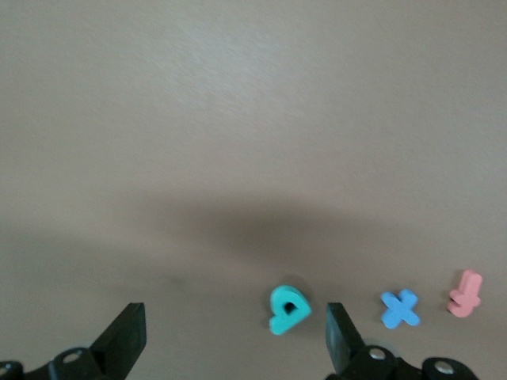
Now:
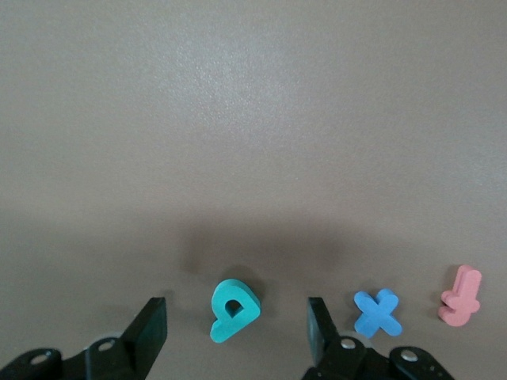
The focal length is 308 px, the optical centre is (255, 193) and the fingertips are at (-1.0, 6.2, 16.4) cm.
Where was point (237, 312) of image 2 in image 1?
[292, 311]
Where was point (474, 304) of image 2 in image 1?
[475, 300]
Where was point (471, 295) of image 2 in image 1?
[474, 293]
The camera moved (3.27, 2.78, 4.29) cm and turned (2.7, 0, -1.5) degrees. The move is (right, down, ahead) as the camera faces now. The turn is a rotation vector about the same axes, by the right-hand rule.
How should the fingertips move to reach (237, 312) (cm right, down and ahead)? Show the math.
Match in image 1: (292, 311)
Lens distortion: small
With the camera's turn undone = (292, 311) rotated by (-2.7, 0, 1.5) degrees = (289, 329)
Shift in x = 289 − 237 = 52 px
Pixels from centre = 289 − 255 = 34 px
Depth = (focal length × move right − pixels from centre × move ahead) / shift = (308 × 3.27 − 34 × 4.29) / 52 = (1007.16 − 145.86) / 52 = 861.3 / 52 = 16.6 cm
Right of the camera = (x − centre x) × depth / focal length = (237 − 255) × 16.6 / 308 = -1.0 cm
Down from the camera = (y − centre y) × depth / focal length = (312 − 193) × 16.6 / 308 = 6.4 cm
Offset = (right, down, depth) − fingertips = (-1.0, 6.4, 16.6) − (-1.0, 6.2, 16.4) = (0.0, 0.2, 0.2) cm
Would closing now pinch that exact spot? yes
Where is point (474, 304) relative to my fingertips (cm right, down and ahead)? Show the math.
Match in image 1: (475, 300)
Lens distortion: small
With the camera's turn undone = (475, 300) rotated by (-2.7, 0, 1.5) degrees = (476, 322)
Shift in y = 322 − 304 = 18 px
Pixels from centre = 322 − 193 = 129 px
Depth = (focal length × move down − pixels from centre × move ahead) / shift = (308 × 2.78 − 129 × 4.29) / 18 = (856.24 − 553.41) / 18 = 302.83 / 18 = 16.8 cm
Right of the camera = (x − centre x) × depth / focal length = (474 − 255) × 16.8 / 308 = 11.9 cm
Down from the camera = (y − centre y) × depth / focal length = (304 − 193) × 16.8 / 308 = 6.1 cm
Offset = (right, down, depth) − fingertips = (11.9, 6.1, 16.8) − (-1.0, 6.2, 16.4) = (12.9, -0.1, 0.4) cm
Would closing now pinch that exact spot? no
